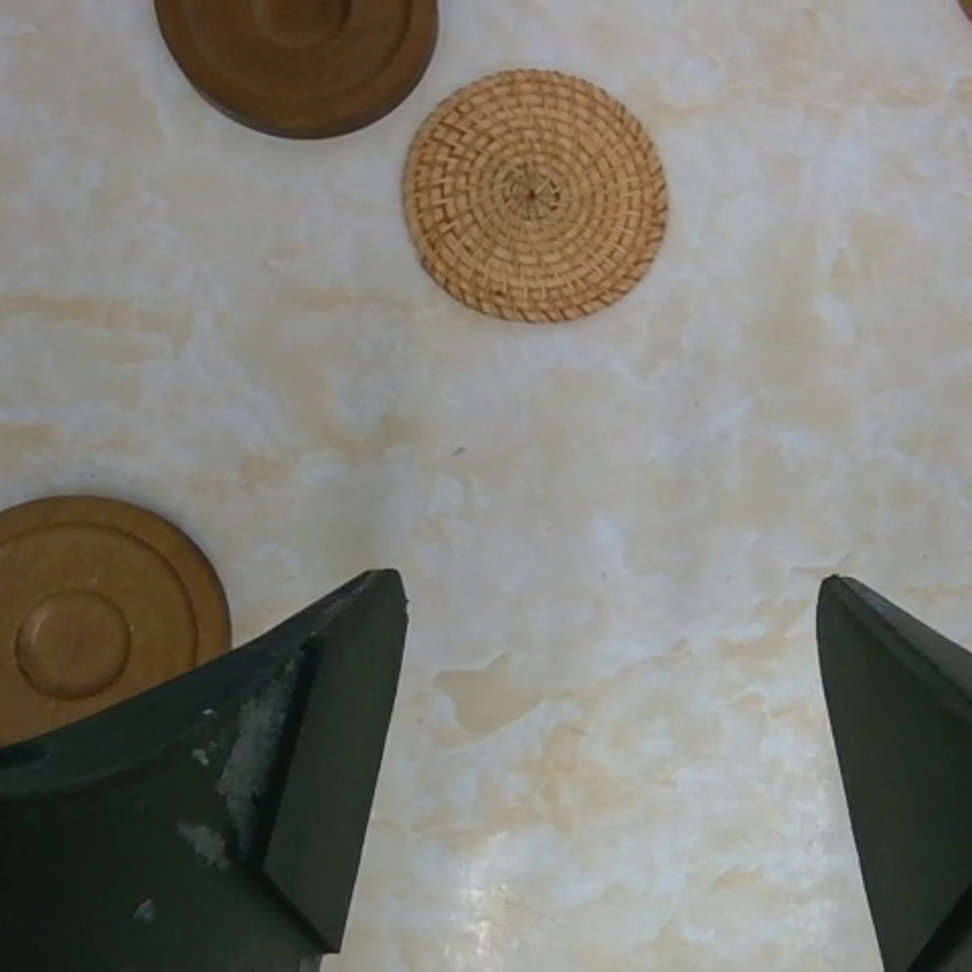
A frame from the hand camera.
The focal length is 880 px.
Toward which side of the frame must the tan coaster located at (533, 171) be moved to get to the ringed brown coaster located at (73, 598)? Say left or right. Answer in JSON.
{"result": "left"}

Is the width of the tan coaster located at (533, 171) over 7 cm? Answer in JSON.
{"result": true}

Judging by the image, which way, down or up, should the tan coaster located at (533, 171) go to reach the ringed brown coaster located at (73, 598)? Answer in JSON.
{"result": "down"}

